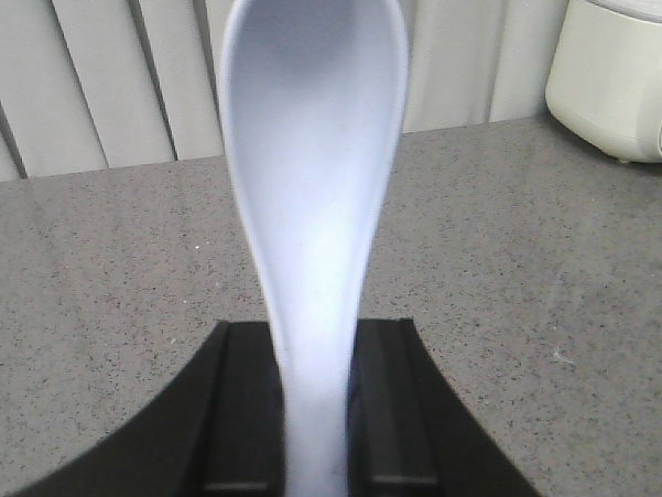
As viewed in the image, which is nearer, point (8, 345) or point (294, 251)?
point (294, 251)

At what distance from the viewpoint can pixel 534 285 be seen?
49.3 cm

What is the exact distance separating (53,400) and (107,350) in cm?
5.3

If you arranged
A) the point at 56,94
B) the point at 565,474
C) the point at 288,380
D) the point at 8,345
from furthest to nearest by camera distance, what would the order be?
1. the point at 56,94
2. the point at 8,345
3. the point at 565,474
4. the point at 288,380

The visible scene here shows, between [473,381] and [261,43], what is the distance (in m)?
0.360

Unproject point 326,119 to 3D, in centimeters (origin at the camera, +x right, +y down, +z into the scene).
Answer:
(-0.1, -2.7, 11.4)

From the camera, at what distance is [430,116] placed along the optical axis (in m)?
0.718

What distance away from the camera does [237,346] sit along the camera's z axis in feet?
0.338

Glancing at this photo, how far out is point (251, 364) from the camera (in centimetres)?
9.9

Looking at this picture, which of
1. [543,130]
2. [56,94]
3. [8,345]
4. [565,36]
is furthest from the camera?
[543,130]

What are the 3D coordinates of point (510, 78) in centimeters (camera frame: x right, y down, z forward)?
(23.3, -22.1, 71.1)

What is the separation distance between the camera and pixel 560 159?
66.2cm

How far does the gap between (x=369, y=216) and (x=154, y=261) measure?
0.455m

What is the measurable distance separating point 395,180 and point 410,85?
0.140 metres

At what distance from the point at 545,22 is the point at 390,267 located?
0.389 meters

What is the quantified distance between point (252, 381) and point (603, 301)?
0.455 metres

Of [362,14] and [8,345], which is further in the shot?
[8,345]

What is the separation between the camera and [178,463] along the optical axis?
0.229 ft

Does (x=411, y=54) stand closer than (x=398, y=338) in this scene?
No

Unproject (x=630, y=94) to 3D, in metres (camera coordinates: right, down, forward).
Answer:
(0.313, -0.162, 0.578)

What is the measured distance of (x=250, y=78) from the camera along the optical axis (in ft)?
0.357

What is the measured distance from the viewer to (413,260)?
0.522m

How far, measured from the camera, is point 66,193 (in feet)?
2.043
